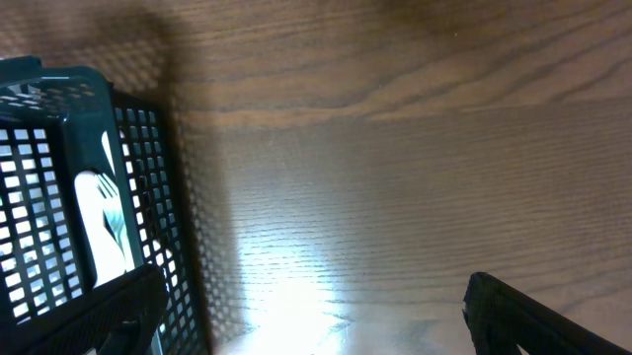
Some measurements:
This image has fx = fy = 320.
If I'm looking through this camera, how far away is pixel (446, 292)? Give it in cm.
28.0
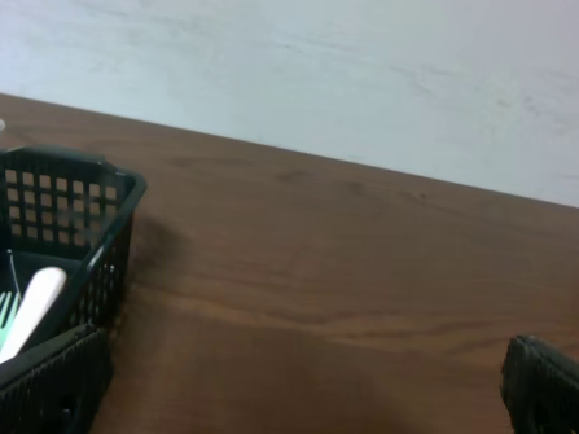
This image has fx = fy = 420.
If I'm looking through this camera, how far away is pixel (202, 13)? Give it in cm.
51.5
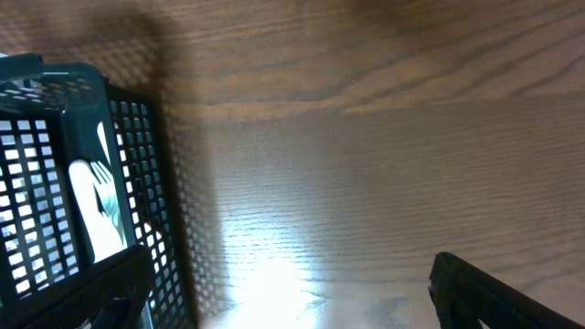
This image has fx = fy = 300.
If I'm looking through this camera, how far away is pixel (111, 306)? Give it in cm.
7.7
